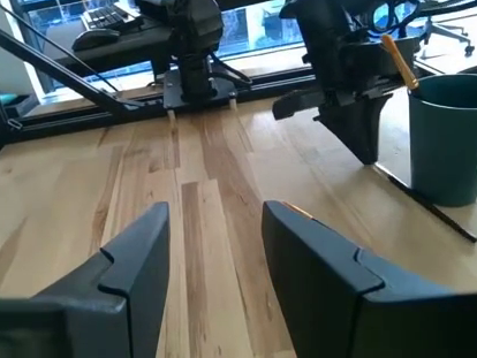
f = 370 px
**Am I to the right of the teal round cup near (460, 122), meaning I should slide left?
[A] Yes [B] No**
B

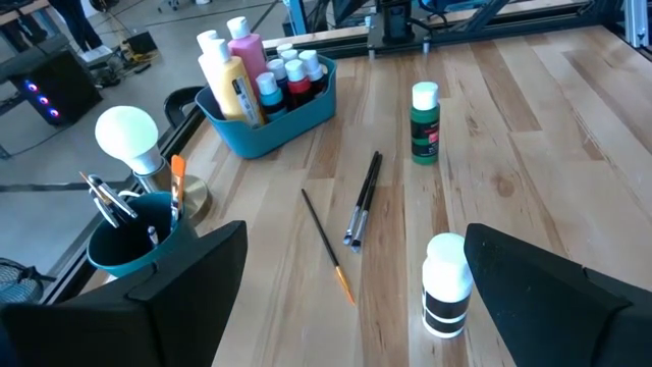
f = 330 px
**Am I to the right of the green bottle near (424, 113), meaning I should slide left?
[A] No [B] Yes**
A

